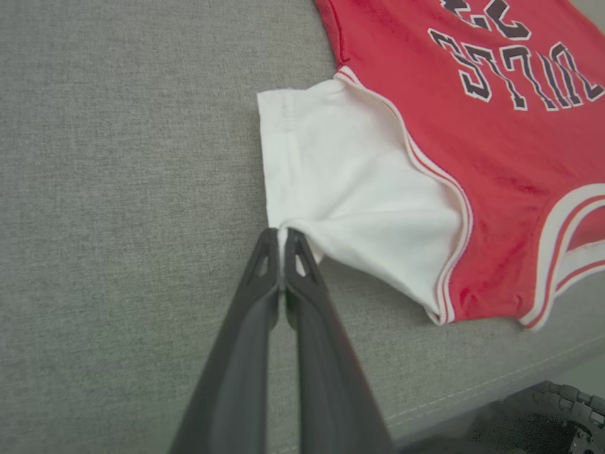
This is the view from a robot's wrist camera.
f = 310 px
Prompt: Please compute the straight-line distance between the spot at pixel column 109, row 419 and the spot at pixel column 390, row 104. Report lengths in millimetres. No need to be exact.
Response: roughly 204 mm

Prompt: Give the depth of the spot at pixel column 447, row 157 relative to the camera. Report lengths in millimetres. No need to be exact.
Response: roughly 197 mm

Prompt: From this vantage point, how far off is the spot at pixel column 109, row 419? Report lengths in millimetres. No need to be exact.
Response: roughly 114 mm

